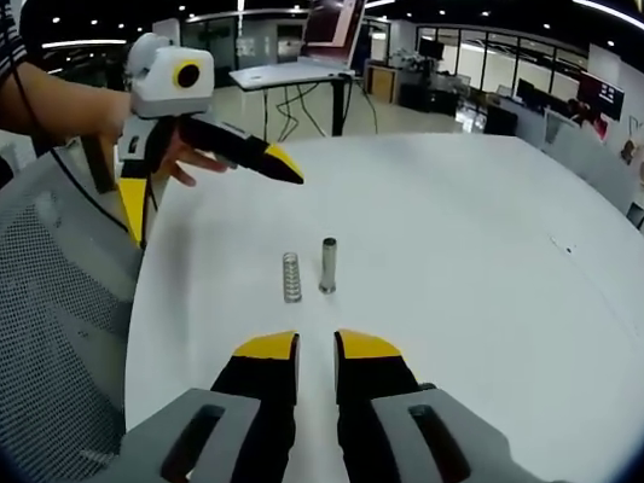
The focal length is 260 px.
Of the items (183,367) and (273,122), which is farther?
(273,122)

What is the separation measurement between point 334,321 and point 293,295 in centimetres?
4.5

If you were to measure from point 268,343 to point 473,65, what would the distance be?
630.4cm

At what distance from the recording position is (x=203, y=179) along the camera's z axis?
0.407 meters

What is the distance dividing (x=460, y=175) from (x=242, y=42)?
221.99 inches

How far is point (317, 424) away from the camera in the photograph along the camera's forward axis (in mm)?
144

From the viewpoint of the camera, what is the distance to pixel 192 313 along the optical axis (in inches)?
8.22

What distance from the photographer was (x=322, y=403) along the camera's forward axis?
0.156 metres

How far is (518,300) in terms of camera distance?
0.718ft

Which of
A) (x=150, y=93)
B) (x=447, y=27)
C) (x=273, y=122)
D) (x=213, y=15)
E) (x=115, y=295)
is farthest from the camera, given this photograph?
(x=447, y=27)

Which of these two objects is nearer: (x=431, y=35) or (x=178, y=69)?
(x=178, y=69)

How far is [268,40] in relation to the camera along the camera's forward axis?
4.054m

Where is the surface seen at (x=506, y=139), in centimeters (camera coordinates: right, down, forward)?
(72.2, -37.3, 74.0)

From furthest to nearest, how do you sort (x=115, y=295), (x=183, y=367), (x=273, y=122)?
(x=273, y=122) > (x=115, y=295) > (x=183, y=367)

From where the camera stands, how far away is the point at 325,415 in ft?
0.489

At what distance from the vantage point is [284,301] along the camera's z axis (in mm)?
227

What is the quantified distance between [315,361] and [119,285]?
0.730 feet

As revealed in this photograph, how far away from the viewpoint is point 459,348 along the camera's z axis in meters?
0.186

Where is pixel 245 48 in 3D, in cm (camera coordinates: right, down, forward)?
(-153.7, -398.9, 404.2)

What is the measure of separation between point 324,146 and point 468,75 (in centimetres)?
587.4

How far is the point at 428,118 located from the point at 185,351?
186.20 inches

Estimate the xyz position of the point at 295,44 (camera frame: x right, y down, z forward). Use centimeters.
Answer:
(-50.1, -414.1, 420.0)

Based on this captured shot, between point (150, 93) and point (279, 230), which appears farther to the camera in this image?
point (279, 230)
